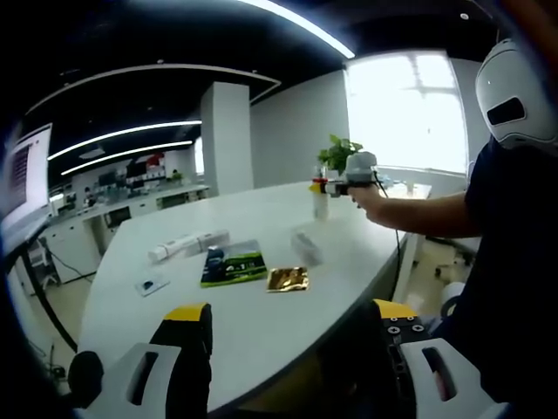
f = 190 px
Between the spot at [263, 148] and the small white card located at [151, 285], the distance is 3870 mm.
From the lens, the white tube located at [186, 246] is about 392 mm away.
From the viewpoint of this photo, the spot at [315, 320] is 198 mm away.
In the depth comparison of the gold sachet located at [288, 280] and the spot at [174, 134], the closer one is the gold sachet located at [288, 280].
Measured from the camera, the white table located at [261, 323] is 198 mm away.
In this image, the depth of the spot at [363, 181] is roughly 402 mm.
The estimated depth of the small white card located at [151, 285] from the camera is 259 mm.
